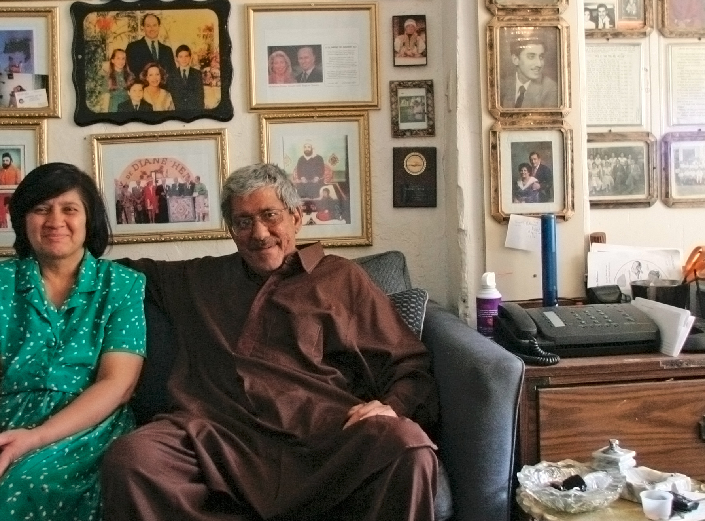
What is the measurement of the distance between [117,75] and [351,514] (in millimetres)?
1492

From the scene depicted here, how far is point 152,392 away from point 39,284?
385mm

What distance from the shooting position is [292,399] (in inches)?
62.6

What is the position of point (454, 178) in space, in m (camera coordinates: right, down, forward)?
(0.31, -0.24, 2.07)

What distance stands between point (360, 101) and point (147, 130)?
67 cm

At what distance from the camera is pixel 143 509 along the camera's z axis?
1.32 metres

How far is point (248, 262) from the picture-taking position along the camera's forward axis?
5.89 ft

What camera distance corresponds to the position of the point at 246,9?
7.05ft

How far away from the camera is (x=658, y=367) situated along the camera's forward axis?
1.56 m

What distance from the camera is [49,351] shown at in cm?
163

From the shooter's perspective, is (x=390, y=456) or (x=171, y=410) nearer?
(x=390, y=456)

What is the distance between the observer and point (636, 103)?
7.22 ft

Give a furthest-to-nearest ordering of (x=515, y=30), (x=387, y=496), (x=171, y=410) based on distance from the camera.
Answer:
(x=515, y=30) → (x=171, y=410) → (x=387, y=496)

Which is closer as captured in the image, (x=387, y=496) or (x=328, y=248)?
(x=387, y=496)

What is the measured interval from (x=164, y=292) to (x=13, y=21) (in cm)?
103

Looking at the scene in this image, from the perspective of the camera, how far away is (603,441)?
60.6 inches

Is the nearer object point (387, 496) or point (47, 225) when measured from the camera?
point (387, 496)

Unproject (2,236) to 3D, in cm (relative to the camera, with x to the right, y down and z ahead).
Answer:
(-108, -8, 218)

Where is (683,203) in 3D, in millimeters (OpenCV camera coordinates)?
(1061, -182, 2217)

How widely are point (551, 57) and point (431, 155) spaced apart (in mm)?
466

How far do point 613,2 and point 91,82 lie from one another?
65.4 inches

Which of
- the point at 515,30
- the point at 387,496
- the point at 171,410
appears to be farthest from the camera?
the point at 515,30

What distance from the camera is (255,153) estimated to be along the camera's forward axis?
219cm
